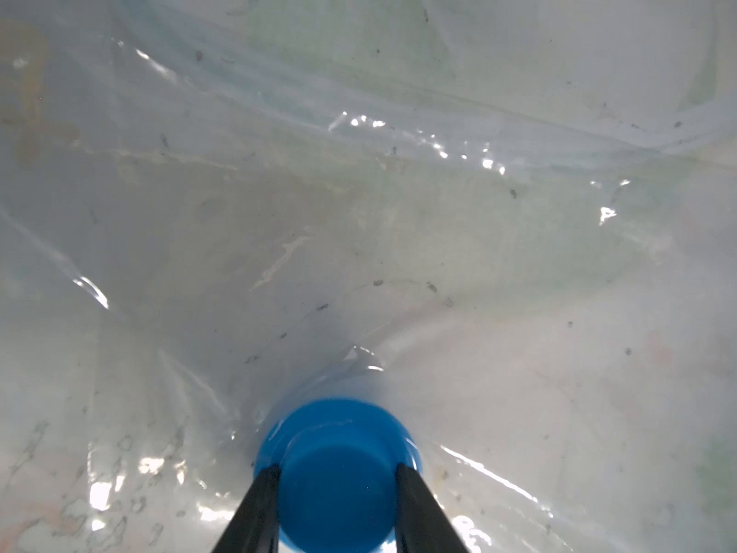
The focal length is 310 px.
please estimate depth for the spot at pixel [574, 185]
The camera is 0.133 m from the spot at pixel [574, 185].
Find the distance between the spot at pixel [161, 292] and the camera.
Looks like 0.098 m.
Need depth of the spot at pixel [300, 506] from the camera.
The camera is 0.076 m from the spot at pixel [300, 506].
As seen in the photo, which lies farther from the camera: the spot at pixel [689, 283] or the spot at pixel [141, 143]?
I think the spot at pixel [689, 283].
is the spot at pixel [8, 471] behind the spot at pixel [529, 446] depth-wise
No
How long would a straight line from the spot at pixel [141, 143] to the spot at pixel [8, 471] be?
0.108 m or so.
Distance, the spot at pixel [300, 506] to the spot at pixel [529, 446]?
The distance is about 0.098 m.
